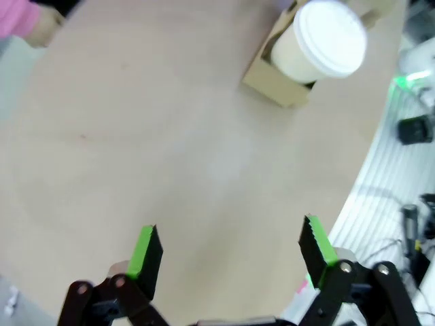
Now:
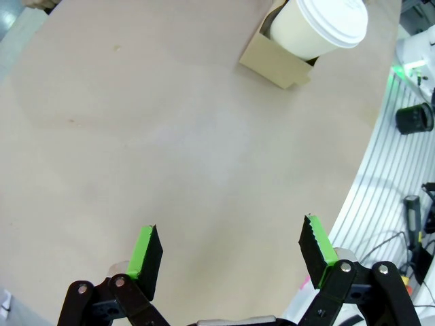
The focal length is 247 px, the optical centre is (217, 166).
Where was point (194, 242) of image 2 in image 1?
[197, 248]
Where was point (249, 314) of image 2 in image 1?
[246, 315]
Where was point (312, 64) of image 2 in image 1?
[310, 87]
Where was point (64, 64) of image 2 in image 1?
[77, 80]
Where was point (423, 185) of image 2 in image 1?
[420, 196]
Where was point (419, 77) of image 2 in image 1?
[420, 89]
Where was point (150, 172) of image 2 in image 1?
[158, 184]
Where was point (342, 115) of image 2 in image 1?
[339, 131]
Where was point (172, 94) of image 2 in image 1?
[179, 112]
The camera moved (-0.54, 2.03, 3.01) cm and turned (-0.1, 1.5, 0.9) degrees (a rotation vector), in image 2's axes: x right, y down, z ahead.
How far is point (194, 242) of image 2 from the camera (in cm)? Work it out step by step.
In image 1: (197, 248)
Lens distortion: small
Without the rotation = (197, 248) rotated by (0.1, -1.5, -0.9) degrees = (192, 248)
Shift in y = 248 − 242 = 6 px, too small to triangulate
Estimated depth ≈ 33.7 cm
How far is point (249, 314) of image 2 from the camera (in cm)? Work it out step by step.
In image 1: (246, 315)
Lens distortion: too large to triangulate
Estimated depth ≈ 34.9 cm
